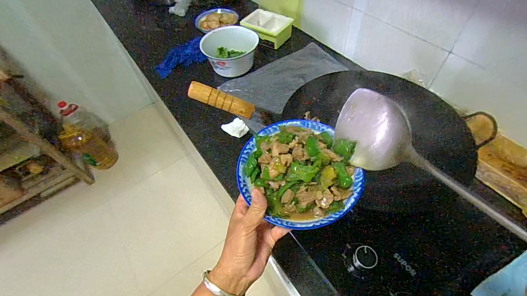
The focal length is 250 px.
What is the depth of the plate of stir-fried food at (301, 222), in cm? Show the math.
Edge pixels: (236, 174), (364, 175)
Real span ≈ 18.1 cm
Span in the image = √((364 - 236)² + (175 - 174)²) = 128 px
Distance = focal length · real span / span in the image = 250 · 18.1 / 128 = 35.4 cm
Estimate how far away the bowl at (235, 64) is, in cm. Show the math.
Edge pixels: (199, 45), (257, 45)
Real span ≈ 19.1 cm
Span in the image = 257 - 199 = 58 px
Distance = focal length · real span / span in the image = 250 · 19.1 / 58 = 82.3 cm
